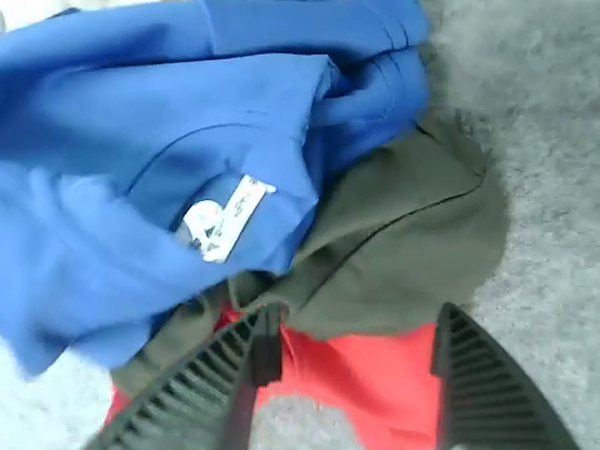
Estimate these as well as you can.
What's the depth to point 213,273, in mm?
The depth is 174 mm.
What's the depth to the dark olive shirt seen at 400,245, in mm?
The depth is 215 mm.
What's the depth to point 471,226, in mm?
The depth is 215 mm.
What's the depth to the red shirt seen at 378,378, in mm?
The depth is 219 mm.
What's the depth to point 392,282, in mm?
The depth is 212 mm.
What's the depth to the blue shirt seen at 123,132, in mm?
The depth is 184 mm.
